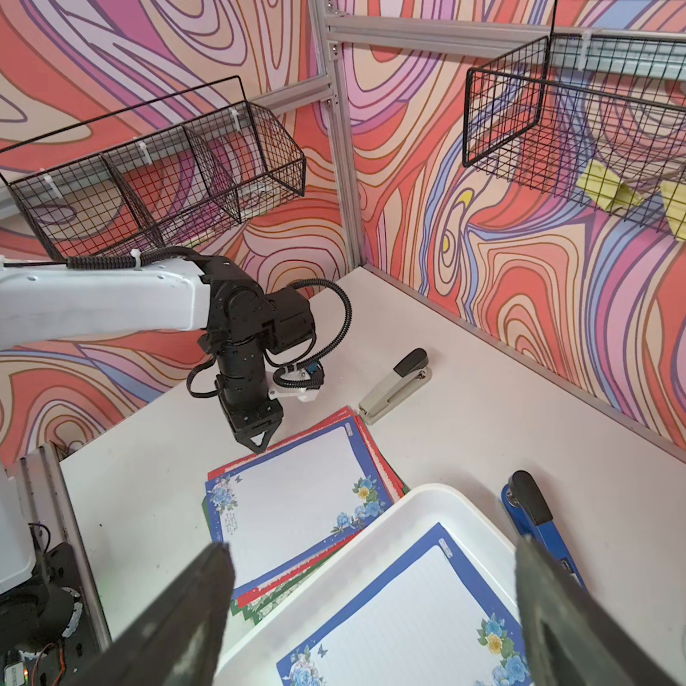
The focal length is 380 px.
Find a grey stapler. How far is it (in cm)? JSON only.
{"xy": [408, 377], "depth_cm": 66.8}
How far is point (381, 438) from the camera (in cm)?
63.7
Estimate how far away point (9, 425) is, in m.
0.644
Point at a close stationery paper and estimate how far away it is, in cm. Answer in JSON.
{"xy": [290, 501], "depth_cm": 57.5}
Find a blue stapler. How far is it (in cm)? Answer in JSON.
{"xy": [522, 498], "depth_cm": 49.5}
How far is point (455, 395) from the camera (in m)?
0.679
